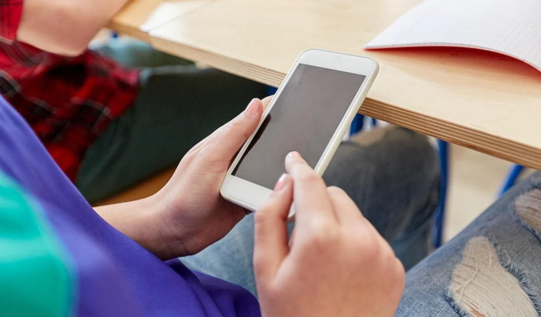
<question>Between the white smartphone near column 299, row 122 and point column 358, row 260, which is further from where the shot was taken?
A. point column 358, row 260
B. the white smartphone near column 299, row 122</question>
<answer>B.</answer>
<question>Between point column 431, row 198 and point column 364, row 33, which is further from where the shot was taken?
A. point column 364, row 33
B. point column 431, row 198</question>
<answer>B.</answer>
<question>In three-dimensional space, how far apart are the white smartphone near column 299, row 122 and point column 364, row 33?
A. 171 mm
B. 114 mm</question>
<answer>B.</answer>
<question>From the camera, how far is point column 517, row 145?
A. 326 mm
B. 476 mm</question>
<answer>B.</answer>
